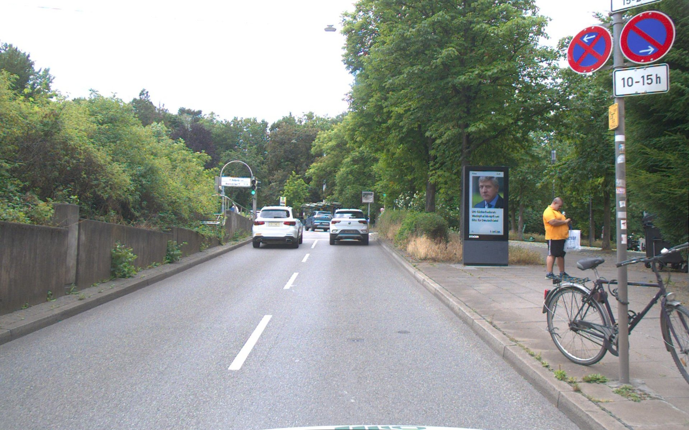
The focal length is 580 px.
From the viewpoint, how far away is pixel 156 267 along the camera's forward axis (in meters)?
13.9

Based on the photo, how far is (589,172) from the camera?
23221mm

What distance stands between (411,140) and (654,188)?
13.5 m

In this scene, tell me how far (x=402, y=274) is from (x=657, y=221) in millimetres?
6461

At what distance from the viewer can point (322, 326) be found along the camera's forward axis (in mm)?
7989

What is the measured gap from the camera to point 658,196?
8.72 m

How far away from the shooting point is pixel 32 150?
392 inches

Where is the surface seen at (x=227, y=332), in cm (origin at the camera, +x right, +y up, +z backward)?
(-160, -151, -756)

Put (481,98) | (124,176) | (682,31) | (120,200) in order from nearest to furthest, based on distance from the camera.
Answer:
(682,31) < (124,176) < (120,200) < (481,98)

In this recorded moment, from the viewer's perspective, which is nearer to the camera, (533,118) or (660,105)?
(660,105)

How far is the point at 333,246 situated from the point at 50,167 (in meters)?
15.3

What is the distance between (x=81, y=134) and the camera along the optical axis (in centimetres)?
1157

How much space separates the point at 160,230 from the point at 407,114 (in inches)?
433

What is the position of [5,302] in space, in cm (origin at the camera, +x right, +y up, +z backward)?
(-446, -112, -749)

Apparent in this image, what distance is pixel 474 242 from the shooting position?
618 inches

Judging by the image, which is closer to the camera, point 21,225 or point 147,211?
point 21,225

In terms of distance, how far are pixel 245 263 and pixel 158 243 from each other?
140 inches

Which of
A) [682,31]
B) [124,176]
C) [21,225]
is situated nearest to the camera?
[682,31]

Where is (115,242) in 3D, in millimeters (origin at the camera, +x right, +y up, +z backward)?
(-4579, -577, -11316)

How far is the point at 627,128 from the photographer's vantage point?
32.1ft

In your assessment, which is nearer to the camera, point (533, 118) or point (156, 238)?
point (156, 238)

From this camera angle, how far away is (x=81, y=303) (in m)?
8.88

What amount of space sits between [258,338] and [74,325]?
272cm
